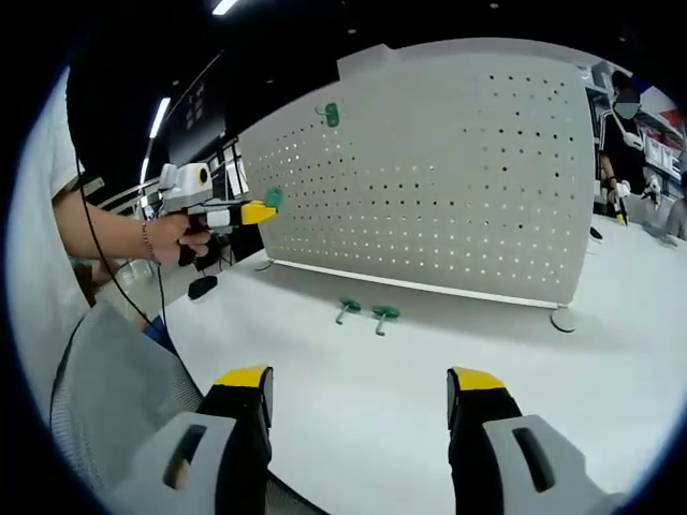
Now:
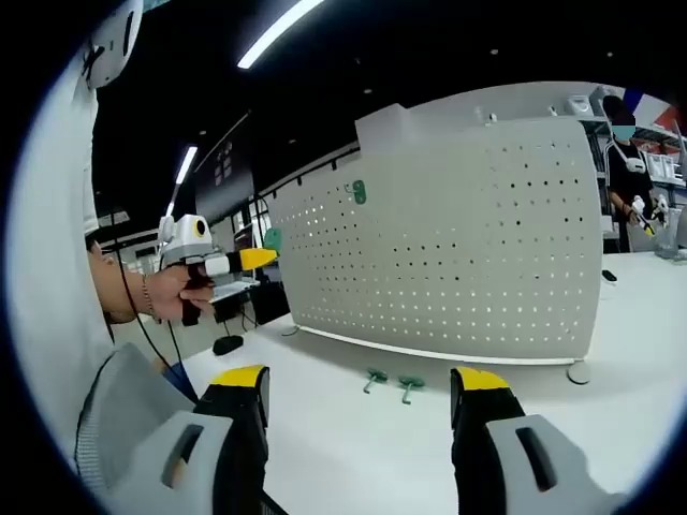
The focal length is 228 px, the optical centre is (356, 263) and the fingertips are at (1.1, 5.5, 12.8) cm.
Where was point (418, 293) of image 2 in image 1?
[395, 231]
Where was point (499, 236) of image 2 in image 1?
[483, 180]
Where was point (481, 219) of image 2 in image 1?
[464, 160]
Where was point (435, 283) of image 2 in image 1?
[413, 222]
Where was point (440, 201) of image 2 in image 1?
[420, 135]
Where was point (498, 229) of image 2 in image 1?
[482, 172]
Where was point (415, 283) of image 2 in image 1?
[392, 222]
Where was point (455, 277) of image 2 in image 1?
[434, 218]
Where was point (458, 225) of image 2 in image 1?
[439, 164]
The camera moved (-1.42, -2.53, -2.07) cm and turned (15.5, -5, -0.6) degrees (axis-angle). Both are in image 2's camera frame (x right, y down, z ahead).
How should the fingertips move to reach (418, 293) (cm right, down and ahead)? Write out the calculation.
Same point in image 1: (395, 231)
Lens distortion: too large to triangulate
Estimated depth ≈ 38.0 cm
Right of the camera ≈ 10.7 cm
Down from the camera ≈ 5.1 cm
Offset = (right, down, depth) - fingertips = (10.7, 5.1, 38.0) - (1.1, 5.5, 12.8) = (9.6, -0.4, 25.2) cm
Between the fingers? no
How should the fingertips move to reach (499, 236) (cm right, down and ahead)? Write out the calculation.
Same point in image 1: (483, 180)
Lens distortion: too large to triangulate
Estimated depth ≈ 27.6 cm
Right of the camera ≈ 20.4 cm
Down from the camera ≈ -3.9 cm
Offset = (right, down, depth) - fingertips = (20.4, -3.9, 27.6) - (1.1, 5.5, 12.8) = (19.3, -9.4, 14.8) cm
Between the fingers? no
